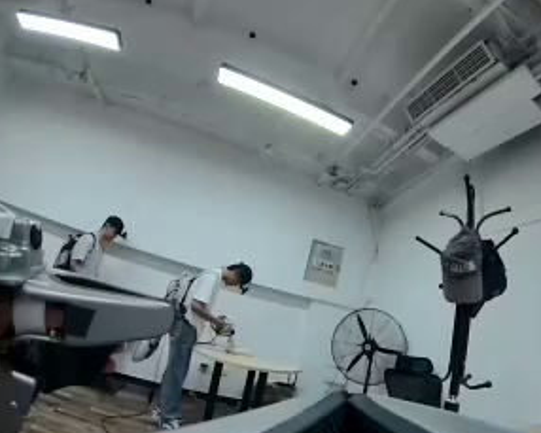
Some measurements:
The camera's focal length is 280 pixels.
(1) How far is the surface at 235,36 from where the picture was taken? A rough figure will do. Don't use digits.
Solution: two hundred forty-four centimetres
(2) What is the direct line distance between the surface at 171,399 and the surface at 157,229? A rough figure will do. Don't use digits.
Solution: one hundred seventy-seven centimetres
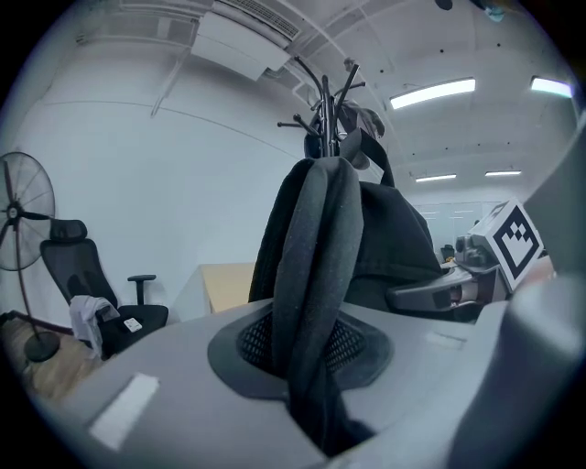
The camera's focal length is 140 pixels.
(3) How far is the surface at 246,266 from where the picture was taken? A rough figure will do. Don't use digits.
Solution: one hundred twenty-one centimetres
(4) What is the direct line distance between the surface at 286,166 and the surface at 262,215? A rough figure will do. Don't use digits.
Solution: seventy-three centimetres
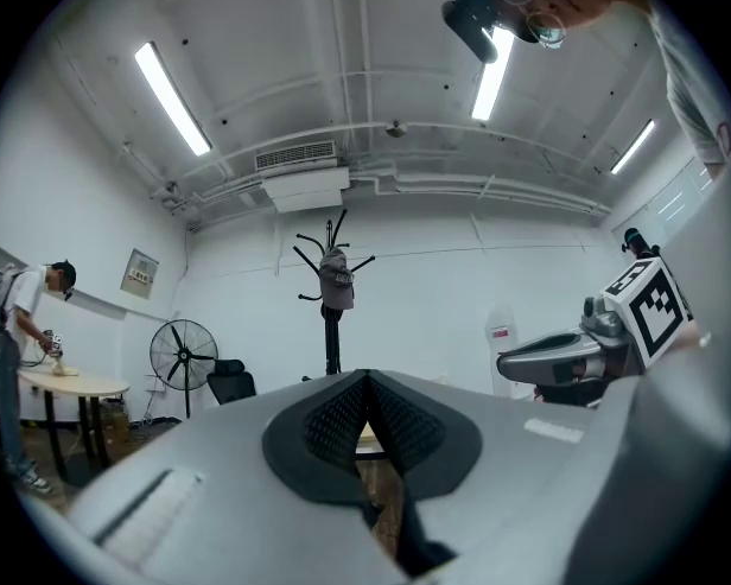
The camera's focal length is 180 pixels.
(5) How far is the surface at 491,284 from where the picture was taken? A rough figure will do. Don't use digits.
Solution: one hundred eighty-four centimetres
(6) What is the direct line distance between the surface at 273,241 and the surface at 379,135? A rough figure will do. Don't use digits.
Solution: one hundred eighty-five centimetres
